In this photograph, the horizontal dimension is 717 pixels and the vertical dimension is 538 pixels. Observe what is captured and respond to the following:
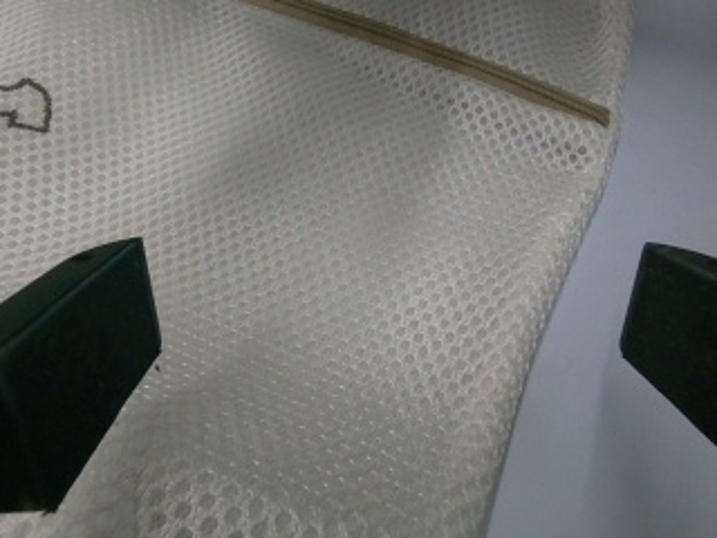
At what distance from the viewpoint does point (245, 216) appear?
0.480 ft

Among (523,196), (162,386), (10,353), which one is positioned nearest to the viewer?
(10,353)

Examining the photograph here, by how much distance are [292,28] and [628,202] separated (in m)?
0.131

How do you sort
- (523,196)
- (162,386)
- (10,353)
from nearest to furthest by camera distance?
(10,353) < (162,386) < (523,196)

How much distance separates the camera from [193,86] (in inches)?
6.56

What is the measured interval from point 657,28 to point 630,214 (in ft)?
0.322

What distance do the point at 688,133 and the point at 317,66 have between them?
13.4 cm

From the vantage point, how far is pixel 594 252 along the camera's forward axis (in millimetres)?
148

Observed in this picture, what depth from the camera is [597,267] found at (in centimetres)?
14.5

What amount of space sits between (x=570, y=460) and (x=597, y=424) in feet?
0.040

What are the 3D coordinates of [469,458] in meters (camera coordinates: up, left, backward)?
(-0.043, -0.025, -0.109)

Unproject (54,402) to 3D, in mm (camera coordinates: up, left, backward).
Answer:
(-17, 38, -60)

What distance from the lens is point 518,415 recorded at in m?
0.124

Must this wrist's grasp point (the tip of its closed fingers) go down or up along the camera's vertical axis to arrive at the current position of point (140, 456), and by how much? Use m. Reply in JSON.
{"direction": "down", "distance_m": 0.028}

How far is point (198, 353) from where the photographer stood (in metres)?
0.125

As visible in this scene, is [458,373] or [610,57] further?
[610,57]

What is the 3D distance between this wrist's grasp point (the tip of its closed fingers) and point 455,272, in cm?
3.3

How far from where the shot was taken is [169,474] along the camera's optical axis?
3.94 inches

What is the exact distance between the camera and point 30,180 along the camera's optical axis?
0.478 feet

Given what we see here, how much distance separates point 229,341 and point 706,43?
0.215 meters

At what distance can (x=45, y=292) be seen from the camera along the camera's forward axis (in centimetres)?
6.4

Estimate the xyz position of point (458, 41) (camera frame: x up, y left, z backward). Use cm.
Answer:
(8.1, -3.5, -17.1)

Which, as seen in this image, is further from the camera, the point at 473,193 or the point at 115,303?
the point at 473,193

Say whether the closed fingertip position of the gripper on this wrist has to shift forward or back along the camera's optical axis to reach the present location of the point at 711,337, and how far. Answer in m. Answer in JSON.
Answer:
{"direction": "back", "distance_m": 0.037}

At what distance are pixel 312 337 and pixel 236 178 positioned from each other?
0.191 feet

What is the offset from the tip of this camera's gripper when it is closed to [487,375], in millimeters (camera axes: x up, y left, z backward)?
(-20, -23, -10)

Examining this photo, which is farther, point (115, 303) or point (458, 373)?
point (458, 373)
